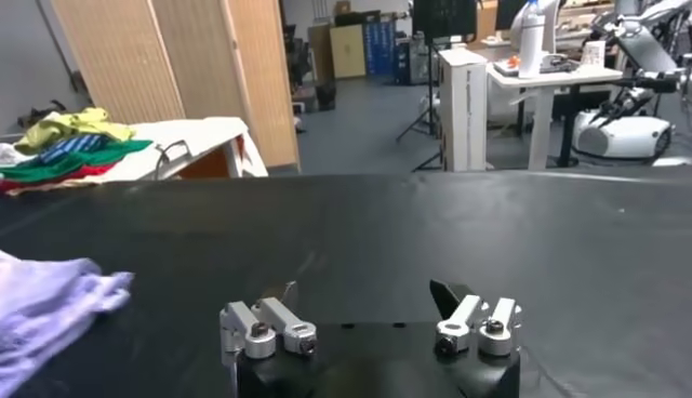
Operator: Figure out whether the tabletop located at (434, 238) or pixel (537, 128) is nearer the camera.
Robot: tabletop located at (434, 238)
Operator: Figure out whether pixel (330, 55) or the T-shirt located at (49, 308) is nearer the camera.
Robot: T-shirt located at (49, 308)
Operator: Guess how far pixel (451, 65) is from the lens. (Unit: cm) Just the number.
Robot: 116.8
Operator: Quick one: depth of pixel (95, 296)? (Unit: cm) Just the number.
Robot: 36.3
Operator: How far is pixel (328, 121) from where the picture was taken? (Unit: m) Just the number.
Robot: 4.437
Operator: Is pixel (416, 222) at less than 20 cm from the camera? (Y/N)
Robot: N
